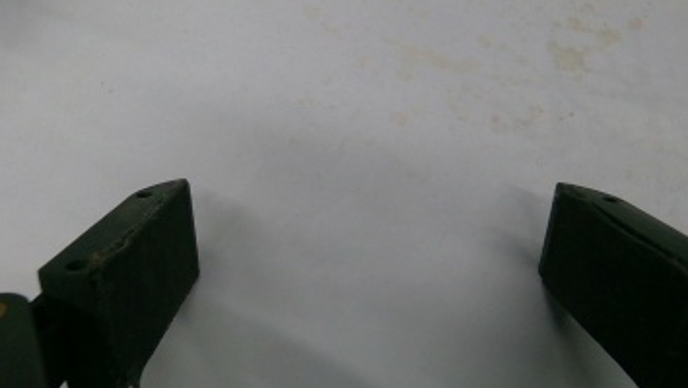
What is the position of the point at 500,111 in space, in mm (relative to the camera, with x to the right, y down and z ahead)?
(47, -25, 127)

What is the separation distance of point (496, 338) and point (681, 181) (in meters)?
0.07

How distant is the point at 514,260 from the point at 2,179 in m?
0.14

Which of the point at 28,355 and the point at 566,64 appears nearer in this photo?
the point at 28,355

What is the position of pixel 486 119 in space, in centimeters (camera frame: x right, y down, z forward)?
(4.2, -2.2, 12.6)

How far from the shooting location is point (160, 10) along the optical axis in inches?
5.56

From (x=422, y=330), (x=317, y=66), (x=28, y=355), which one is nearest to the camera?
(x=28, y=355)

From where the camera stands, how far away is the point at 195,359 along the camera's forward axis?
0.09m

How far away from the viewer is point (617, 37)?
14.1cm

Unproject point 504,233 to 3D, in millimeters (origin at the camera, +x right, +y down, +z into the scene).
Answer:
(42, 10, 111)

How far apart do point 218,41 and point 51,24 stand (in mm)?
58

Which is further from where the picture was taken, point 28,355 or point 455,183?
point 455,183

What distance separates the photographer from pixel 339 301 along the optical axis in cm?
10.2

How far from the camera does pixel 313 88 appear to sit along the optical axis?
129mm

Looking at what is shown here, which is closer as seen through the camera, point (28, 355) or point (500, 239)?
point (28, 355)

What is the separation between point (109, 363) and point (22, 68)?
11.5cm

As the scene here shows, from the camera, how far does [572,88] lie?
132mm

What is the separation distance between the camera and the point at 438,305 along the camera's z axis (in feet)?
0.34

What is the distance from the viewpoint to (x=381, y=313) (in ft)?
0.33

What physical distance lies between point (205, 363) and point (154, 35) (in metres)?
0.10

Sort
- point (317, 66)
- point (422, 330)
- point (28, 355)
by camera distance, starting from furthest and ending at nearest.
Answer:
point (317, 66) > point (422, 330) > point (28, 355)

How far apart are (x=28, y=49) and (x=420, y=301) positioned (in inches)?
5.69

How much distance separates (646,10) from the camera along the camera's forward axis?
147 millimetres
